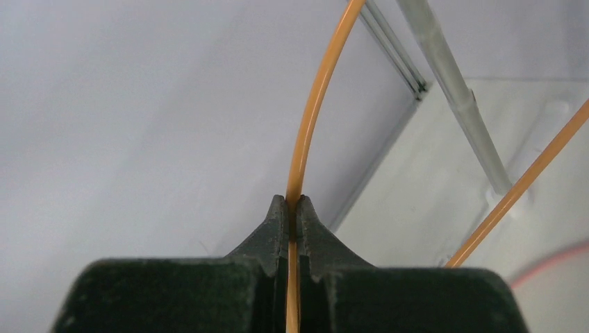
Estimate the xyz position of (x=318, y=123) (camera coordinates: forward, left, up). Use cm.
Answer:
(68.5, -4.9, 10.0)

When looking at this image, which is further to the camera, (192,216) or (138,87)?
(192,216)

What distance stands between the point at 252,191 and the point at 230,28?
324 mm

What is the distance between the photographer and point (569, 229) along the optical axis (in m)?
0.41

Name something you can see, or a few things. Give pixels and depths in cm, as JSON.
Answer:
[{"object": "post", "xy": [455, 90], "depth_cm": 31.0}]

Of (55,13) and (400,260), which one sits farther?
(400,260)

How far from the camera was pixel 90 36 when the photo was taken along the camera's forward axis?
17.59 inches

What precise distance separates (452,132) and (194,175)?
0.53 m

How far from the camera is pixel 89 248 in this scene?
521 millimetres

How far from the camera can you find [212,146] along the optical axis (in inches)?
22.90

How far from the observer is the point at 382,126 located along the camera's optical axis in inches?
30.82

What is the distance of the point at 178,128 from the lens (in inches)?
21.36

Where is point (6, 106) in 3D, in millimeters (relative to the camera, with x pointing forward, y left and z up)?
(423, 414, 86)

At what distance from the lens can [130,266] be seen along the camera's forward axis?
34mm

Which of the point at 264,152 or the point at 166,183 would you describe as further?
the point at 264,152

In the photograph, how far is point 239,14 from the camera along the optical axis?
1.779ft

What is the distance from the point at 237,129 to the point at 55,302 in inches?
17.41

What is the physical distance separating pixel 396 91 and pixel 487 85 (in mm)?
211
